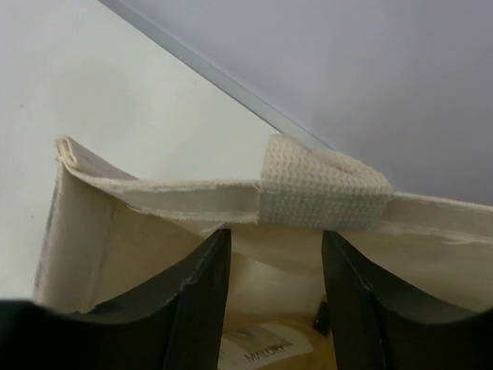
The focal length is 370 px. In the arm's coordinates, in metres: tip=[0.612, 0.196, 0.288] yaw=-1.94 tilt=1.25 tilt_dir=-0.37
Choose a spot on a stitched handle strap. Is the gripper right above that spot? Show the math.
Stitched handle strap: pixel (324, 191)
Where the gripper would land: (275, 238)
Error right in the image ≈ 0.016 m
Error up in the image ≈ 0.007 m
Image right, in the arm's axes = (cos(yaw), sin(yaw)) = (cos(-1.94), sin(-1.94)) = (-0.361, -0.933)
Image up, in the arm's axes = (-sin(yaw), cos(yaw)) = (0.933, -0.361)
Move = error right · image right + error up · image up = 0.016 · (-0.361, -0.933) + 0.007 · (0.933, -0.361) = (0.001, -0.017) m
Target = tip + move = (0.612, 0.196) + (0.001, -0.017) = (0.613, 0.179) m
Distance to move = √(0.001² + (-0.017)²) = 0.017 m
Lined up (within 0.02 m)? 0.017 < 0.02, so yes
